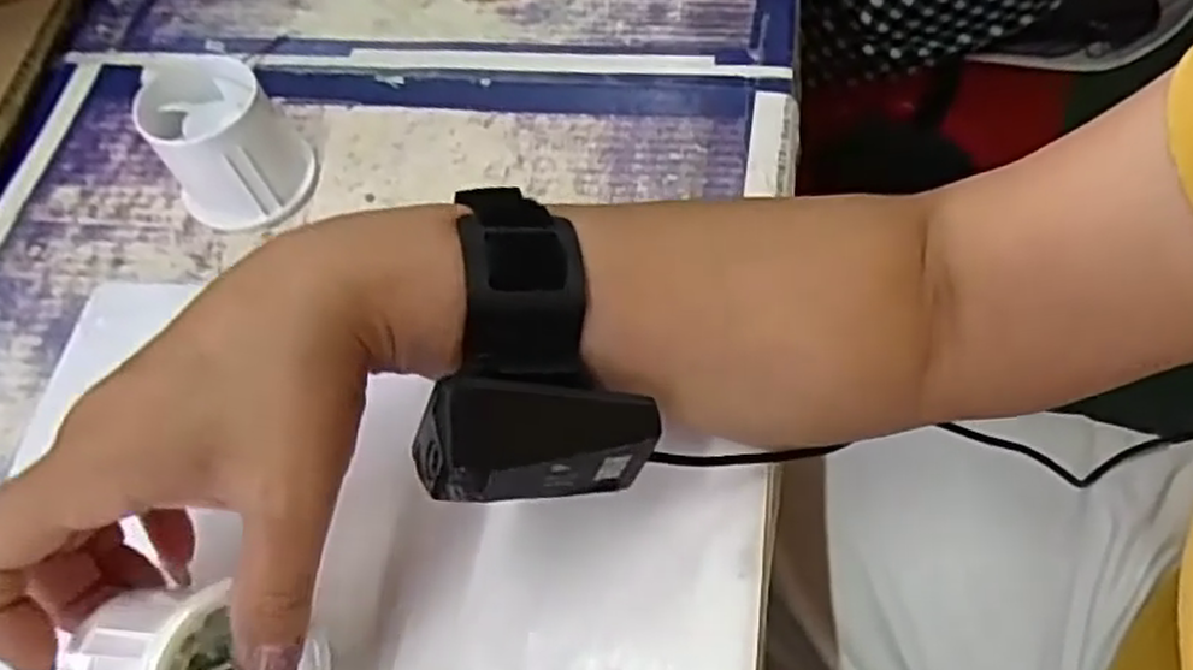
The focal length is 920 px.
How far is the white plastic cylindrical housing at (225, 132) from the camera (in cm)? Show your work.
Edge pixels: (161, 56), (270, 227)
Real size ≈ 8.7 cm
Apparent size = √((270 - 161)² + (227 - 56)²) = 203 px
Depth = focal length × real size / apparent size = 920 × 8.7 / 203 = 39.4 cm
